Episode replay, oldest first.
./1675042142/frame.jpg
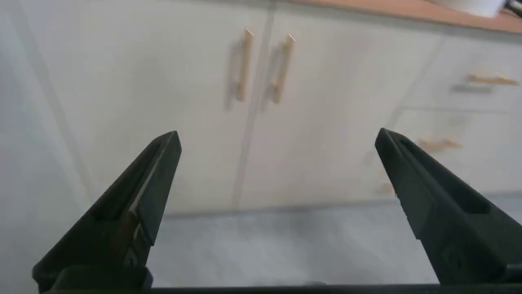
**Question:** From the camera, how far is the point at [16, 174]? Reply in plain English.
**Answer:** That's 45.5 centimetres.

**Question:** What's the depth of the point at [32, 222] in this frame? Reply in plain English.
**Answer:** About 50.8 centimetres from the camera.

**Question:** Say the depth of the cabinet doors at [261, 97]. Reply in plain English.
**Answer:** About 59.8 centimetres from the camera.

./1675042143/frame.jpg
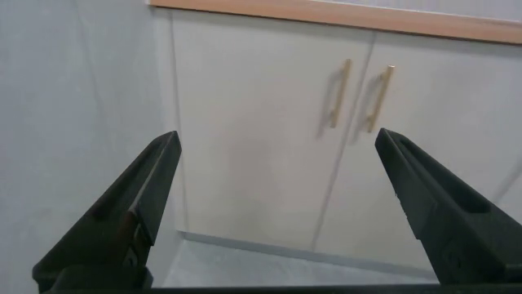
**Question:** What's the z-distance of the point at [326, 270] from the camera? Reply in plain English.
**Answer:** About 90.2 centimetres from the camera.

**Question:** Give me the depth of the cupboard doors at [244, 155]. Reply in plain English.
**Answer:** Estimated at 66.4 centimetres.

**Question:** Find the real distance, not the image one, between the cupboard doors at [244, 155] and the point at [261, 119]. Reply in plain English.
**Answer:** Roughly 11.0 centimetres in a straight line.

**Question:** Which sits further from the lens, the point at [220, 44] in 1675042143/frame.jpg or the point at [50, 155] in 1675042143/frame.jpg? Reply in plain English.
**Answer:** That's the point at [220, 44] in 1675042143/frame.jpg.

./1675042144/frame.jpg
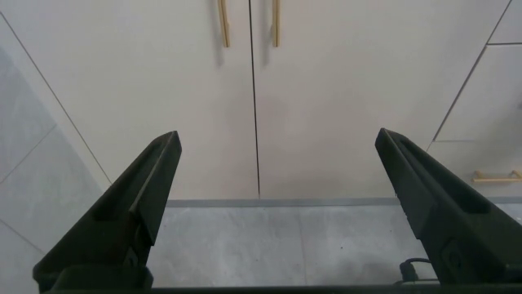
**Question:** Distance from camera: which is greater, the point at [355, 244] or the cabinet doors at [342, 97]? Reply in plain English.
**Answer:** Farther: the point at [355, 244]

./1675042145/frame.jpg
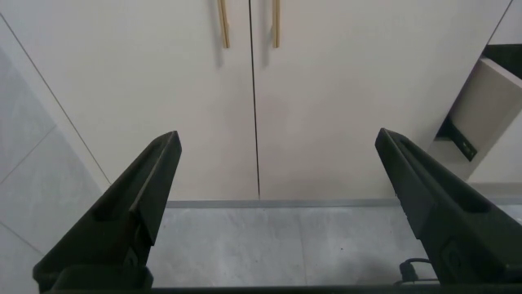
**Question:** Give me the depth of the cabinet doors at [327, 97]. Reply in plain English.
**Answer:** Maybe 52.1 centimetres.

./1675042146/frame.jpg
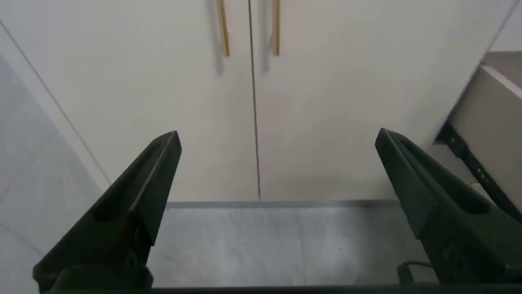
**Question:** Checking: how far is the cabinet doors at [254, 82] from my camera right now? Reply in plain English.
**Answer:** Its depth is about 49.3 centimetres.

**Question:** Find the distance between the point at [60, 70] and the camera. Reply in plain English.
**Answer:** 46.7 centimetres or so.

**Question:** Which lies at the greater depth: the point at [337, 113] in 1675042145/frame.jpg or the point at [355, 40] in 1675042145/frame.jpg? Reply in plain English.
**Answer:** The point at [337, 113] in 1675042145/frame.jpg is deeper.

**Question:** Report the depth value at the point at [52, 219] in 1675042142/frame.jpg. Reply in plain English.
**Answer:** I'd estimate 57.4 centimetres.

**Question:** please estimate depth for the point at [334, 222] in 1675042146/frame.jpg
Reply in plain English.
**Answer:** Somewhere near 80.8 centimetres.

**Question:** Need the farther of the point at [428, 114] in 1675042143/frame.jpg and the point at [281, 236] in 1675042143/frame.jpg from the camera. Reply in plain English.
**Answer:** The more distant is the point at [281, 236] in 1675042143/frame.jpg.

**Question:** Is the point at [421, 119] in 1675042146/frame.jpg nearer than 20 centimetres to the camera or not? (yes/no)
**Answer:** no

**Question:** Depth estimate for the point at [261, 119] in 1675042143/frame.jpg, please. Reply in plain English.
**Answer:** 60.9 centimetres or so.

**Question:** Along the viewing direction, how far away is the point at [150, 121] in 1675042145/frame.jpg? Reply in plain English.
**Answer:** 55.2 centimetres.

